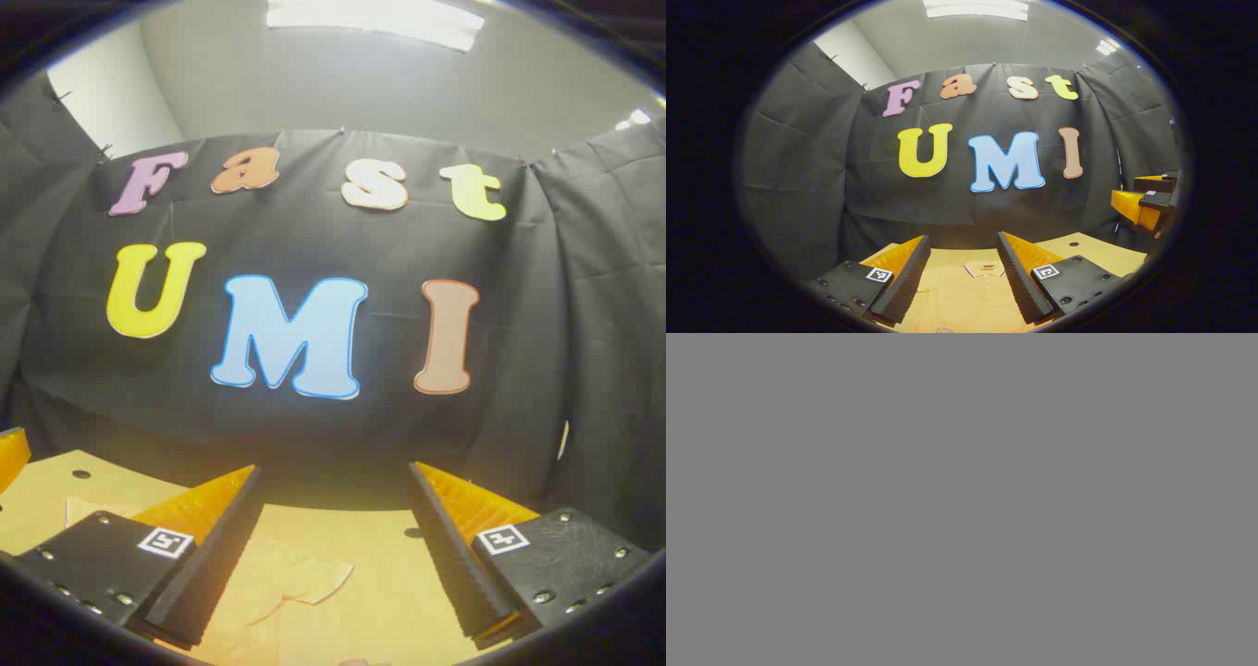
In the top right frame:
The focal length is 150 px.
<question>what depth is the spot at pixel (1023, 128) at
[centimeters]</question>
<answer>about 76.3 centimeters</answer>
<question>How far is the spot at pixel (989, 89) from me, looking through this camera? [centimeters]</question>
<answer>about 86.8 centimeters</answer>
<question>Check: the spot at pixel (1073, 169) nearer than 30 centimeters to camera? Answer yes or no.</question>
<answer>no</answer>
<question>Range to the spot at pixel (1020, 219)? [centimeters]</question>
<answer>about 68.8 centimeters</answer>
<question>What's the z-distance of the spot at pixel (863, 234) from the camera? [centimeters]</question>
<answer>about 78.2 centimeters</answer>
